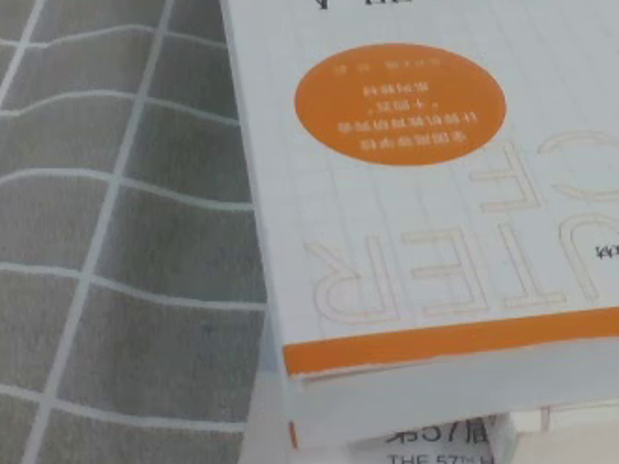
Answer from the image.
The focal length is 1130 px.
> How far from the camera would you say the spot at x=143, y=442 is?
Depth: 26.3 centimetres.
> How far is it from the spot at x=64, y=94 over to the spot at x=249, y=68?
Around 9.3 centimetres.
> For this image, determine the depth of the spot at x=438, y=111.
The depth is 27.1 centimetres.
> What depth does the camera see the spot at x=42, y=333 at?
It's 28.4 centimetres away.
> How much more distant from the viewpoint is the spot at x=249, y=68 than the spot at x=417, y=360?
Around 6.8 centimetres deeper.
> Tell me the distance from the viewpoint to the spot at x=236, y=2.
Around 30.9 centimetres.
